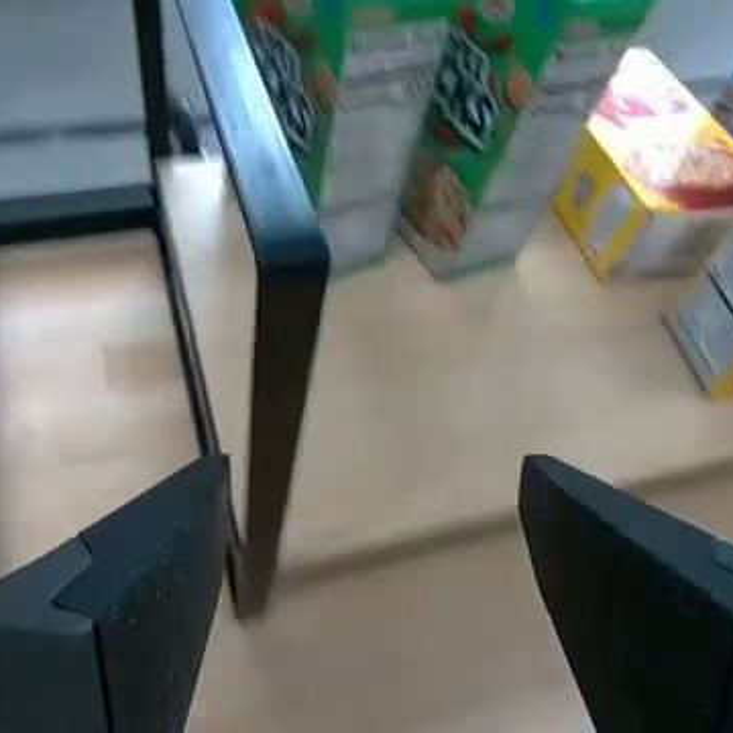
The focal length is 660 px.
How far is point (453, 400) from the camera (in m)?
0.245
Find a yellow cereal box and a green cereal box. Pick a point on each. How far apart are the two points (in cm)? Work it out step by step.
Yellow cereal box: at (660, 184), depth ≈ 27.1 cm
Green cereal box: at (534, 49), depth ≈ 20.2 cm
Difference across the image ≈ 7.8 cm
Depth difference = 27.1 - 20.2 = 6.9 cm
Straight-line distance = √(difference across the image² + depth difference²) = √(7.8² + 6.9²) = 10.4 cm
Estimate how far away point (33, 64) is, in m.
1.903
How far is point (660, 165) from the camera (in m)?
0.278
